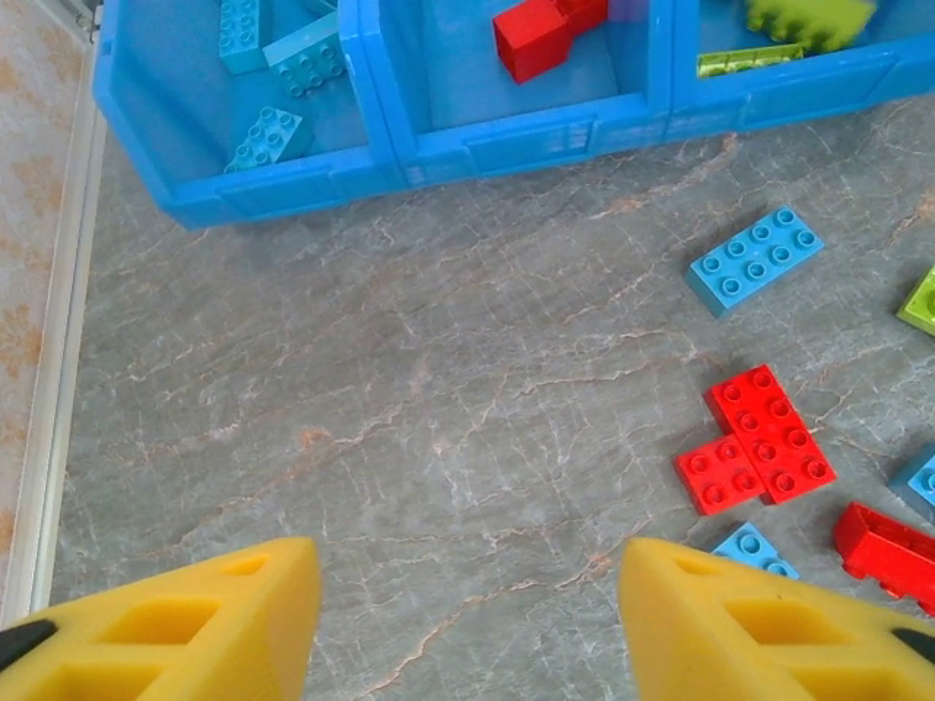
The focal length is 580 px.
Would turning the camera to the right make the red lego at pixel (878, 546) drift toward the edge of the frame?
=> No.
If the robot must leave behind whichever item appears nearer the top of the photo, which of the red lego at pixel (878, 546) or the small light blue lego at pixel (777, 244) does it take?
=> The red lego.
